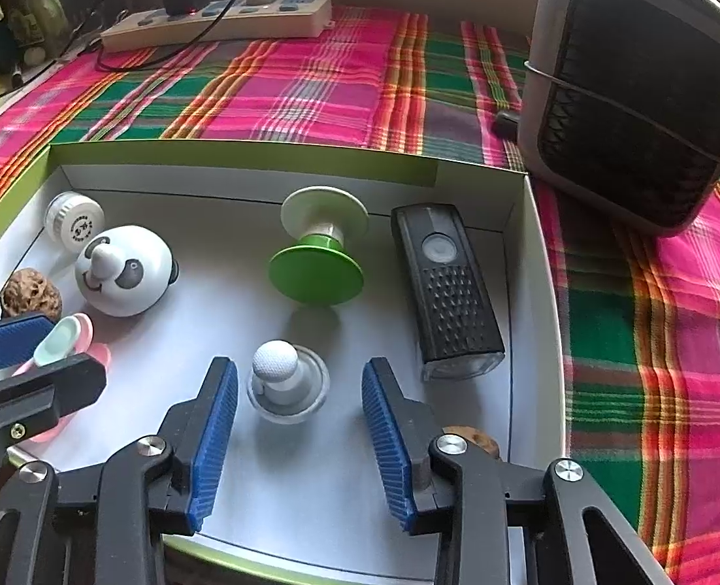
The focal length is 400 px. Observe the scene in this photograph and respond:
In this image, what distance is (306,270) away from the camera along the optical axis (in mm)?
131

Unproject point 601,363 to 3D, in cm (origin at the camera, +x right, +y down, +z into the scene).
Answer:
(9.9, 2.9, 14.1)

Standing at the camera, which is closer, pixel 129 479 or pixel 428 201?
pixel 129 479

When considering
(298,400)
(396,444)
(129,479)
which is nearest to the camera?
(129,479)

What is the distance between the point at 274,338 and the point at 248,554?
76 millimetres

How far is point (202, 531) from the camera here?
0.332 ft

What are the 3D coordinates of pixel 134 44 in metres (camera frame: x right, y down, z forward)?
(-0.230, -0.263, 0.316)

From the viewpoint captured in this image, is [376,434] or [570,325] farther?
[570,325]

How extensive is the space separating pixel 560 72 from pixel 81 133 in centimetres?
30.4

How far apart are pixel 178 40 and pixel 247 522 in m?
0.41

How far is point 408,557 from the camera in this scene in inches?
3.99

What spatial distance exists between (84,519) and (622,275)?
21.7 cm

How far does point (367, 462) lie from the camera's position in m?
0.12

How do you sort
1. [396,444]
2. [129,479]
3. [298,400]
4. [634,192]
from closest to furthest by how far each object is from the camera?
[129,479] → [396,444] → [298,400] → [634,192]

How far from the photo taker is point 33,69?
0.33 meters

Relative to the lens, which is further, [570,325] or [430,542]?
[570,325]

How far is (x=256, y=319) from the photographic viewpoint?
0.14 m

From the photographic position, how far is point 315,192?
138 mm

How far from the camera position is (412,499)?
0.07m

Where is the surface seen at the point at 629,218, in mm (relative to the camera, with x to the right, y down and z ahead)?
(142, -34, 172)

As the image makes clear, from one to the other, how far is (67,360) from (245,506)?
71 millimetres

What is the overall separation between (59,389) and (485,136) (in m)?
0.24

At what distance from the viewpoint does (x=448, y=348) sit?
0.12m
